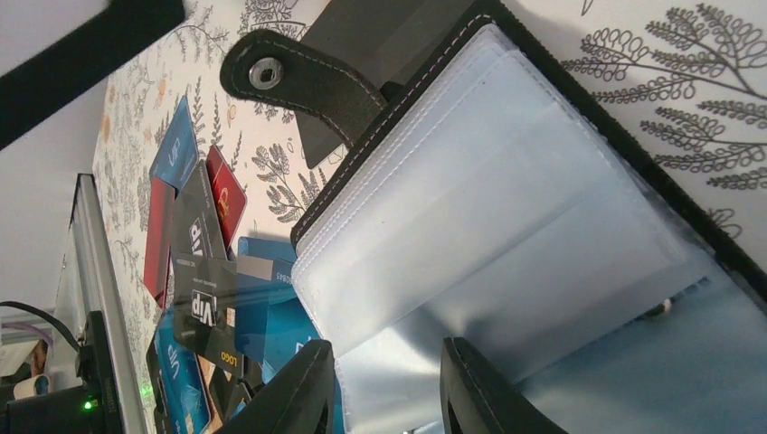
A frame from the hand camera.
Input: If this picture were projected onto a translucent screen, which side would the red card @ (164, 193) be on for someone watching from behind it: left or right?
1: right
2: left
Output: 1
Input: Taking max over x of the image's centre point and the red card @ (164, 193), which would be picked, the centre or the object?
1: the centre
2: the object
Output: 1
